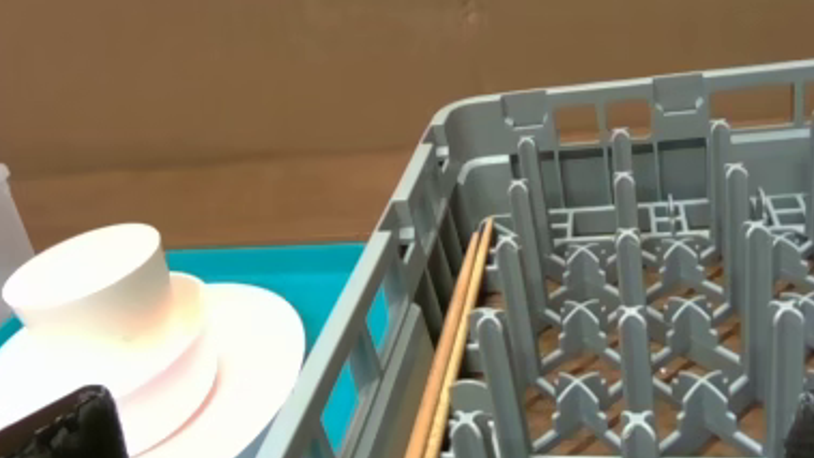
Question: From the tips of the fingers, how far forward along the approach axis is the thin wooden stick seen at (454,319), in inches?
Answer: Moving straight along its axis, the tool tip reaches the level of the thin wooden stick seen at (454,319) after 9.2 inches.

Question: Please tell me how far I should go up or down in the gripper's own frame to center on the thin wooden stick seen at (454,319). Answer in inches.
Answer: The TCP, moving up or down in the gripper's own frame to center on the thin wooden stick seen at (454,319), needs to go 6.2 inches down.

